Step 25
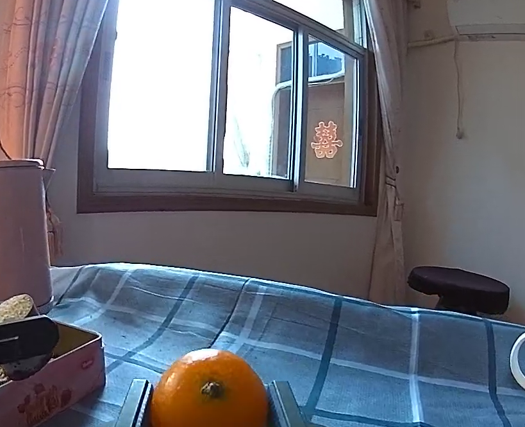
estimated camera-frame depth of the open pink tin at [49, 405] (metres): 0.26
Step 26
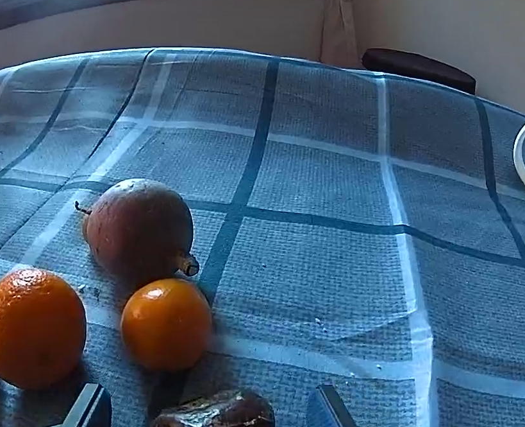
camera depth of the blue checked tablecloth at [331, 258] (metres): 0.21
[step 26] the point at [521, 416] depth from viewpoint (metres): 0.13
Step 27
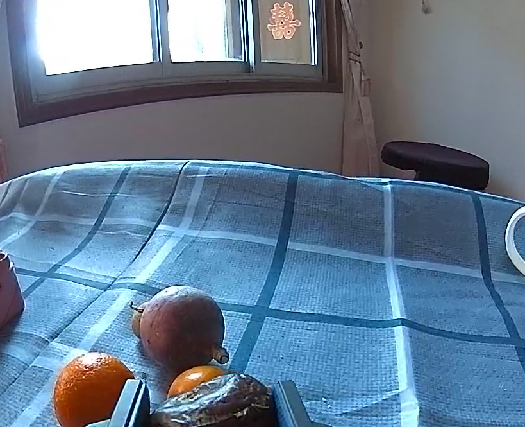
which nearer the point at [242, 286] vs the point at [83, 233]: point at [242, 286]
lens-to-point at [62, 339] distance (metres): 0.24
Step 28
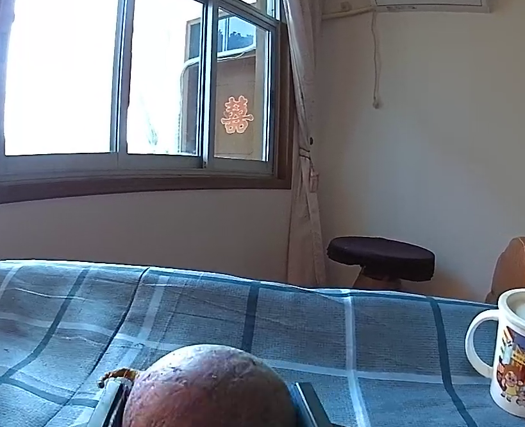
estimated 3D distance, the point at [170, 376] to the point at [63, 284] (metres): 0.40
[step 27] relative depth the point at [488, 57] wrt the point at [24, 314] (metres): 1.65
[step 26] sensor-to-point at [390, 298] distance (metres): 0.19
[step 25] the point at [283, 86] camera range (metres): 2.00
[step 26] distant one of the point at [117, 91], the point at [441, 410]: point at [117, 91]
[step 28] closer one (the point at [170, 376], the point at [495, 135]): point at [170, 376]
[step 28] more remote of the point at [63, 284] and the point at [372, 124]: point at [372, 124]
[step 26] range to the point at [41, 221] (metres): 0.22
